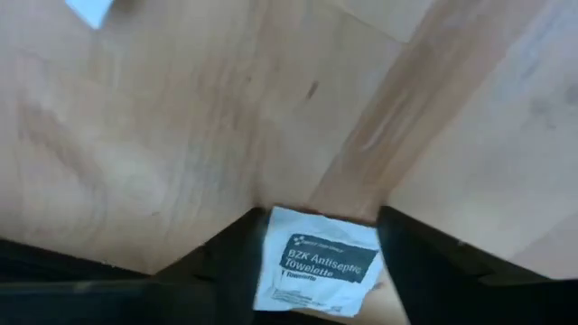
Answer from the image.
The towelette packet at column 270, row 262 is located 2.6 cm from the end effector's fingertips.
